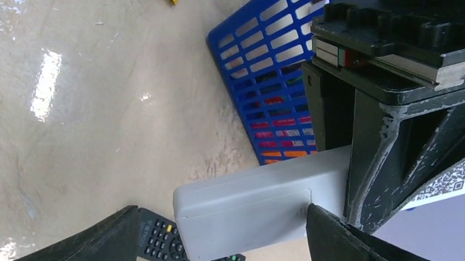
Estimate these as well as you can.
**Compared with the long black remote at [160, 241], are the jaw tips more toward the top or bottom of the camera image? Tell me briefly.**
The jaw tips are nearer the top of the camera image than the long black remote at [160, 241].

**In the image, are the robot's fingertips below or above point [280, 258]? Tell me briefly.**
The robot's fingertips appear above point [280, 258] in the image.

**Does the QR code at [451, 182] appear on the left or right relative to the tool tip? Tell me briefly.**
Going by the photo, right.

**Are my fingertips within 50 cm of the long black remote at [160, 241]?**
yes

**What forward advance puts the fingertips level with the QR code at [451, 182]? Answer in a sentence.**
That'd be 1.5 cm.

